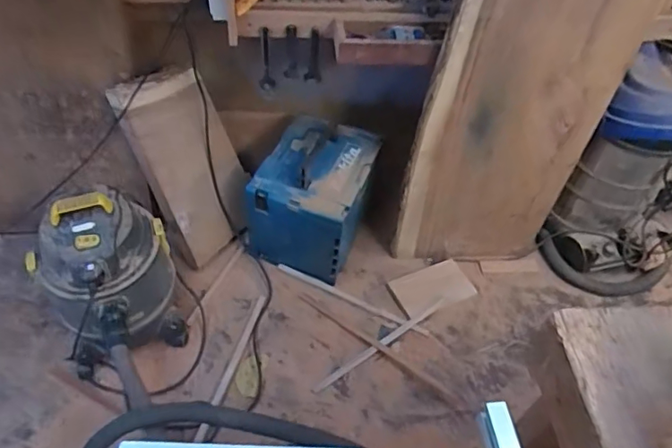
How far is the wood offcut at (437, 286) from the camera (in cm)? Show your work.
Opposite edges: (396, 304), (467, 276)
Physical size ≈ 23.0 cm
Size in pixels = √((467 - 396)² + (304 - 276)²) = 76 px
Focal length ≈ 540 px
Depth = focal length × physical size / size in pixels = 540 × 23.0 / 76 = 163.4 cm
